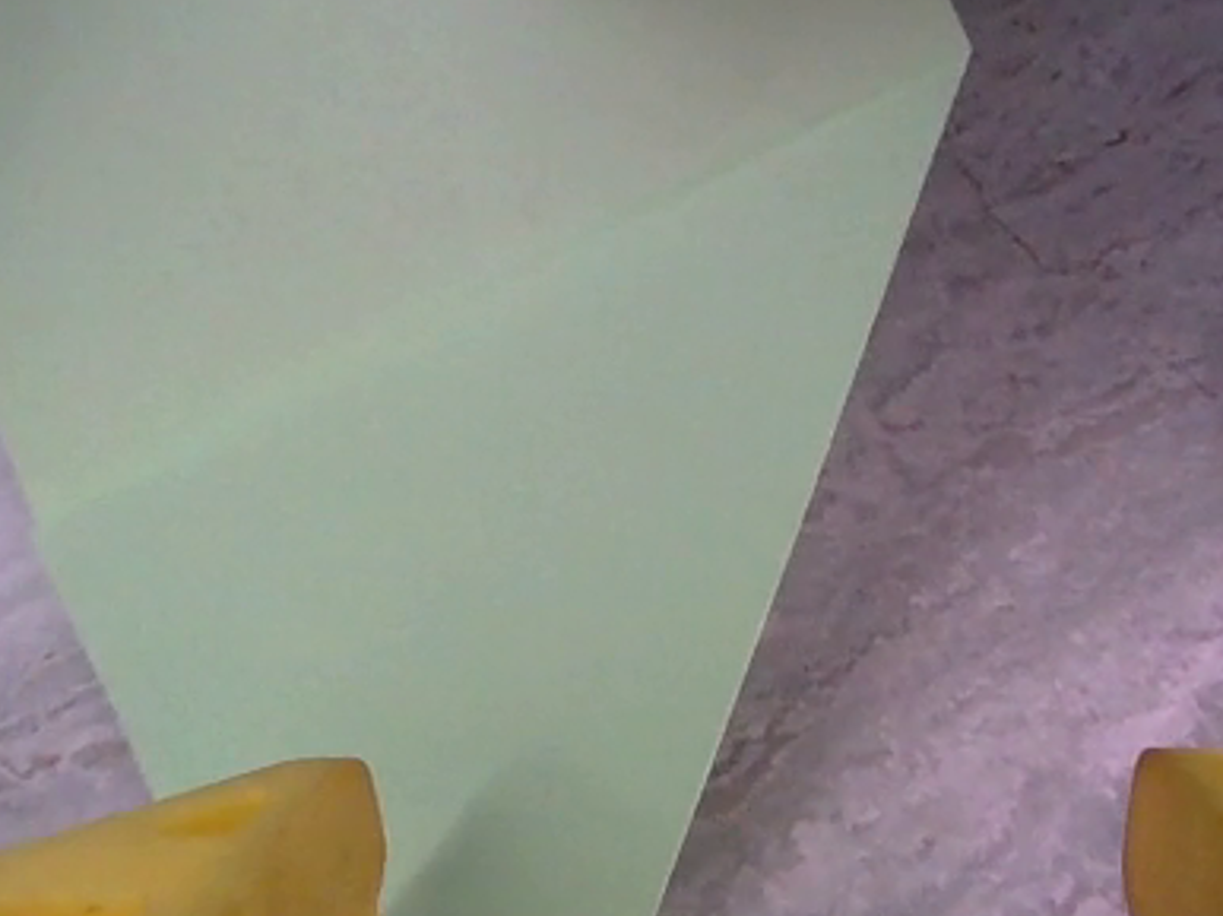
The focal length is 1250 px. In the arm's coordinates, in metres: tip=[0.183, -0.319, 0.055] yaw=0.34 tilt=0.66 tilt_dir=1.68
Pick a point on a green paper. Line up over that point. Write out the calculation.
Green paper: pixel (410, 226)
Where the gripper would land: (699, 773)
Offset right in the picture ≈ -0.029 m
Offset up in the picture ≈ 0.054 m
Picture right, in the arm's axes = (cos(yaw), sin(yaw)) = (cos(0.34), sin(0.34)) = (0.943, 0.333)
Picture up, in the arm's axes = (-sin(yaw), cos(yaw)) = (-0.333, 0.943)
Move = offset right * picture right + offset up * picture up = -0.029 * (0.943, 0.333) + 0.054 * (-0.333, 0.943) = (-0.045, 0.041) m
Target = tip + move = (0.183, -0.319) + (-0.045, 0.041) = (0.138, -0.278) m
Length of the move = sqrt((-0.045)^2 + 0.041^2) = 0.061 m
Lined up to begin with (within 0.02 m)? 0.061 >= 0.02, so no
